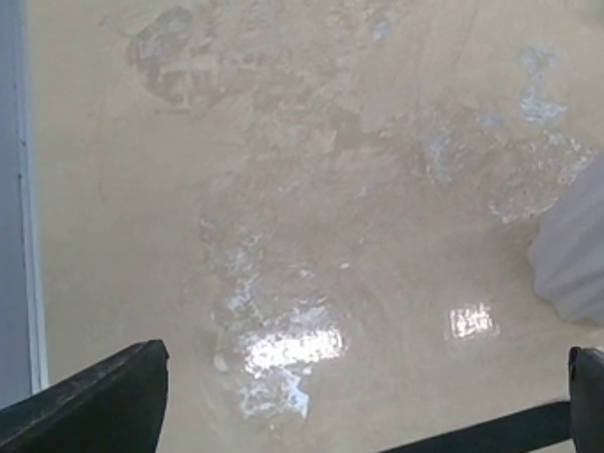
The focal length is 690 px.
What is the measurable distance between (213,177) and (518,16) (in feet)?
0.792

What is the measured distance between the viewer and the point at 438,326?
432mm

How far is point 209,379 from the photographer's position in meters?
0.444

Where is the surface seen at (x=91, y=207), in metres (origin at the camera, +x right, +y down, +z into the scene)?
(-0.138, -0.012, 0.484)

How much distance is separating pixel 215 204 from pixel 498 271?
0.192 meters

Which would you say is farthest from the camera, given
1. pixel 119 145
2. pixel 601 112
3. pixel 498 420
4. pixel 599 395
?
pixel 119 145

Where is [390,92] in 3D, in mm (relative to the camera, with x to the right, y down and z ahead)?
(62, -92, 476)

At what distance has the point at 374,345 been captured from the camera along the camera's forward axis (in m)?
0.435

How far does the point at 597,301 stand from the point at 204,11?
1.107 ft

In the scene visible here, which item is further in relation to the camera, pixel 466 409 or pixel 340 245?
pixel 340 245

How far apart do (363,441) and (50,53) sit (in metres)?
0.345

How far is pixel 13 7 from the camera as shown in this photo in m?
0.536

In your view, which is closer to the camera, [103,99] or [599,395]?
[599,395]

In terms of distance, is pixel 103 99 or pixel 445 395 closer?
pixel 445 395

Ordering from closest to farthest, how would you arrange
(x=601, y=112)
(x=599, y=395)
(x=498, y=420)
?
(x=599, y=395) < (x=498, y=420) < (x=601, y=112)

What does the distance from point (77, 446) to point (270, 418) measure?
334mm

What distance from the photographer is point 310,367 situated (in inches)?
17.21

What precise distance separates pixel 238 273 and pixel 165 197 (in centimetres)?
7.3

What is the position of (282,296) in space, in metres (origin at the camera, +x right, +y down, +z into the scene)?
(-0.011, 0.045, 0.451)

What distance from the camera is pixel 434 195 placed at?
453mm

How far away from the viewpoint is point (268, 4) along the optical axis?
0.505 m

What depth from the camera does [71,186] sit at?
489 mm

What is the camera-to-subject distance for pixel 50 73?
1.683 feet
